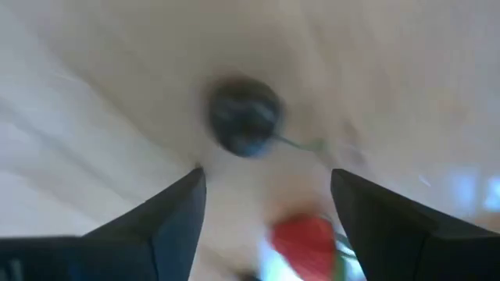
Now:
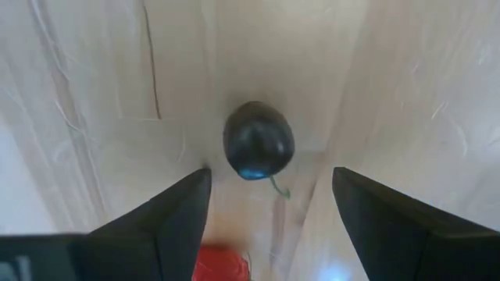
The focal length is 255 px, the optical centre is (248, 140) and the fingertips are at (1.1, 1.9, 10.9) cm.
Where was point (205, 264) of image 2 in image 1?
[286, 239]
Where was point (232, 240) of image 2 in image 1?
[303, 207]
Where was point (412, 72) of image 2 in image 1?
out of view
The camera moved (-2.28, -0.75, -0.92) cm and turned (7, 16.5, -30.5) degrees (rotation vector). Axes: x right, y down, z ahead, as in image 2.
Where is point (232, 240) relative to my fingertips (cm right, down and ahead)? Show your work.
In image 1: (303, 207)
Lens distortion: small
Without the rotation = (303, 207) rotated by (-7, -16.5, 30.5) degrees = (181, 241)
Disparity in x = 181 - 232 = -51 px
Pixels from centre = 181 - 248 = -67 px
Depth = (focal length * move right - pixels from centre * move ahead) / disparity = (255 * (-2.28) - (-67) * (-0.92)) / (-51) = (-581.4 - 61.64) / (-51) = -643.04 / (-51) = 12.6 cm
Right of the camera = (x - centre x) * depth / focal length = (232 - 248) * 12.6 / 255 = -0.8 cm
Down from the camera = (y - centre y) * depth / focal length = (240 - 140) * 12.6 / 255 = 4.9 cm
Offset = (right, down, depth) - fingertips = (-0.8, 4.9, 12.6) - (1.1, 1.9, 10.9) = (-1.9, 3.0, 1.7) cm
Between the fingers? no
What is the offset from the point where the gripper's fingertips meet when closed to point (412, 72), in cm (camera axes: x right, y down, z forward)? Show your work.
In image 1: out of view, so can't triangulate
Depth by eye ~ 9.3 cm
Right of the camera = (x - centre x) * depth / focal length = (412 - 248) * 9.3 / 255 = 6.0 cm
Down from the camera = (y - centre y) * depth / focal length = (72 - 140) * 9.3 / 255 = -2.5 cm
Offset = (right, down, depth) - fingertips = (6.0, -2.5, 9.3) - (1.1, 1.9, 10.9) = (4.9, -4.4, -1.6) cm
Between the fingers? no
